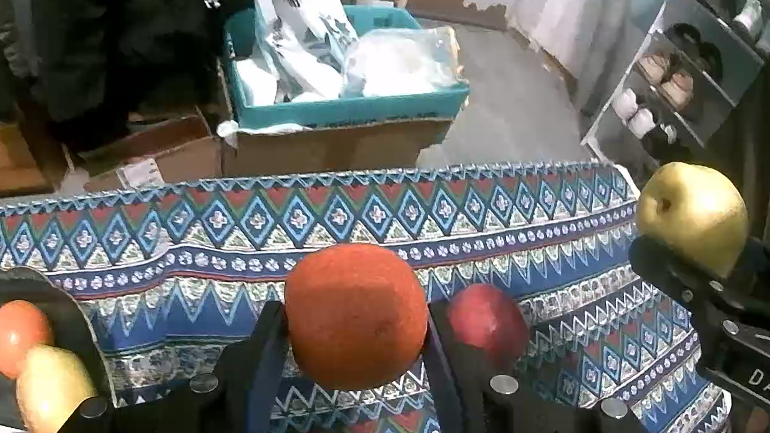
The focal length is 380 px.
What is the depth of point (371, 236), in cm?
34.8
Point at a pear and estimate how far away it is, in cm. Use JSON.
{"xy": [671, 206], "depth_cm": 12.2}
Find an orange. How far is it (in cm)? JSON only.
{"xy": [355, 302], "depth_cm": 9.7}
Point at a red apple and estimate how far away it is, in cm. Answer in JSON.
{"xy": [483, 316], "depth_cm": 25.7}
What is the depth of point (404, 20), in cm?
67.2
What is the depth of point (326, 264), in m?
0.105
